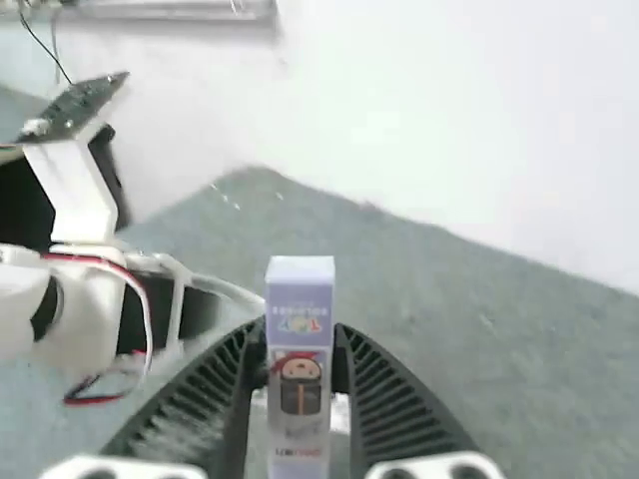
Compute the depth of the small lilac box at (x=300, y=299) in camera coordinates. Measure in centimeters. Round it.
11 centimeters

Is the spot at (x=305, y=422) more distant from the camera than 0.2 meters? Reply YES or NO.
NO

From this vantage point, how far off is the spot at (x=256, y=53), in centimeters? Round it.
65 centimeters

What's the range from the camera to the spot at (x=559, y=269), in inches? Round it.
19 inches

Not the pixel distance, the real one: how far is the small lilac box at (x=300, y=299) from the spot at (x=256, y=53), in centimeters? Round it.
62 centimeters

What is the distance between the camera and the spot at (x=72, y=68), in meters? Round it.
1.06 meters

